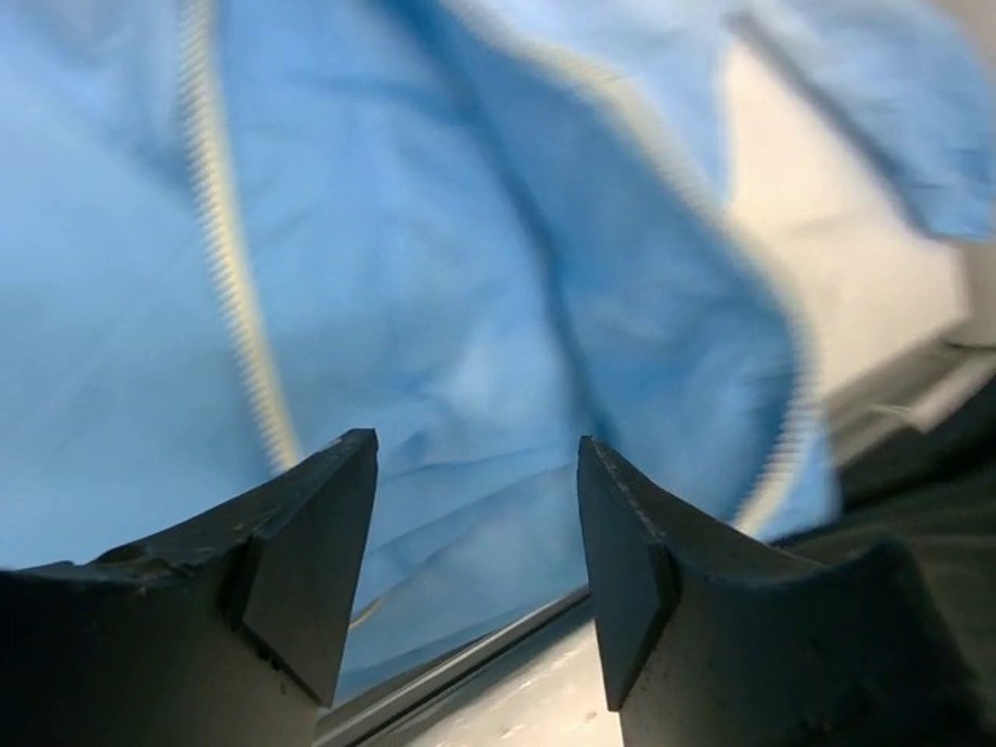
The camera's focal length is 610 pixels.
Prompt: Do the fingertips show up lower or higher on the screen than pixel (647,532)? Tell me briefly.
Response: The fingertips are higher in the picture.

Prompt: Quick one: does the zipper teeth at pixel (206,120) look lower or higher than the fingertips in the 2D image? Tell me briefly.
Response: In the 2D image, the zipper teeth at pixel (206,120) appears higher than the fingertips.

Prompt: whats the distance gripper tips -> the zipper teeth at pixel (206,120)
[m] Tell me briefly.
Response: The gap is 0.153 m.

